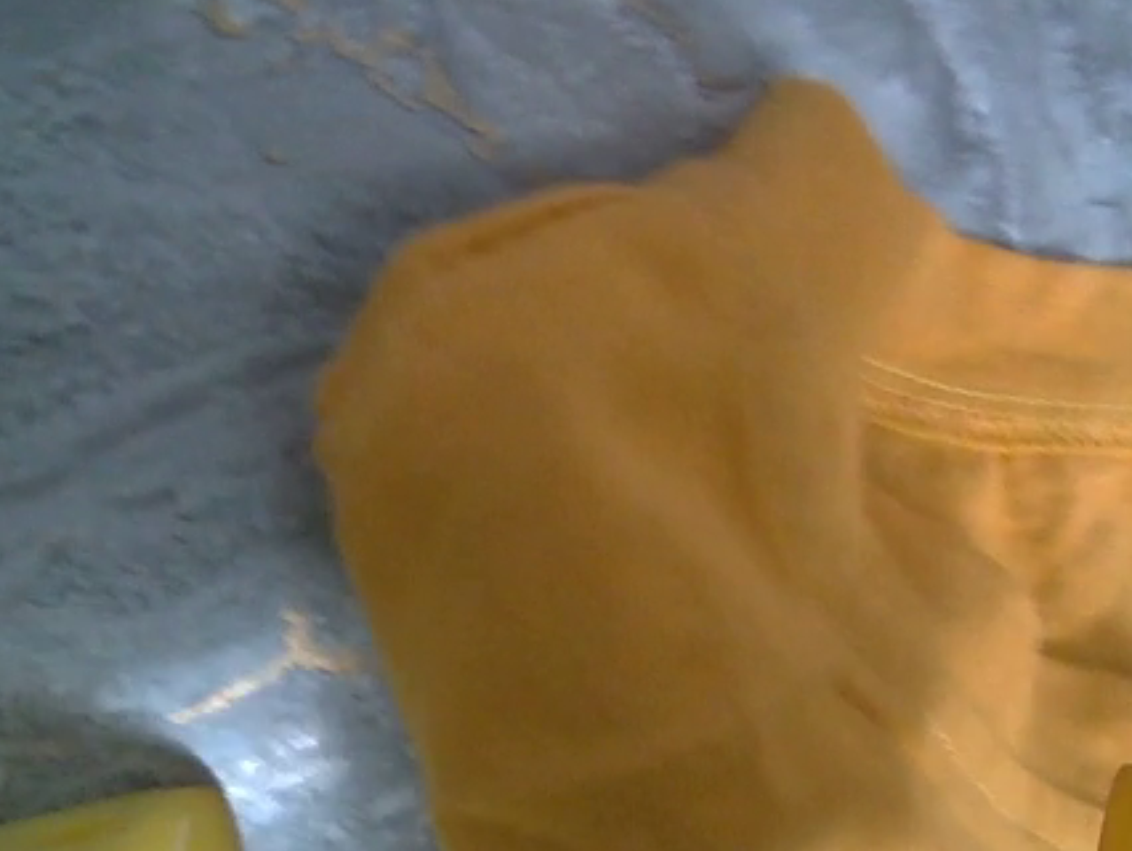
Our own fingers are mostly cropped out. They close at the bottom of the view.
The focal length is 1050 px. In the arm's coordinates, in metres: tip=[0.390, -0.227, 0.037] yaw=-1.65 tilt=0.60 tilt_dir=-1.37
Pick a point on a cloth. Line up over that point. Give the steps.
Cloth: pixel (790, 543)
Where the gripper would land: (654, 830)
Error right in the picture ~ 0.011 m
Error up in the picture ~ 0.026 m
Picture right, in the arm's axes = (cos(yaw), sin(yaw)) = (cos(-1.65), sin(-1.65)) = (-0.079, -0.997)
Picture up, in the arm's axes = (-sin(yaw), cos(yaw)) = (0.997, -0.079)
Move = error right * picture right + error up * picture up = 0.011 * (-0.079, -0.997) + 0.026 * (0.997, -0.079) = (0.025, -0.013) m
Target = tip + move = (0.390, -0.227) + (0.025, -0.013) = (0.415, -0.240) m
Length of the move = sqrt(0.025**2 + (-0.013)**2) = 0.028 m
Already lined up (within 0.02 m)? 0.028 >= 0.02, so no
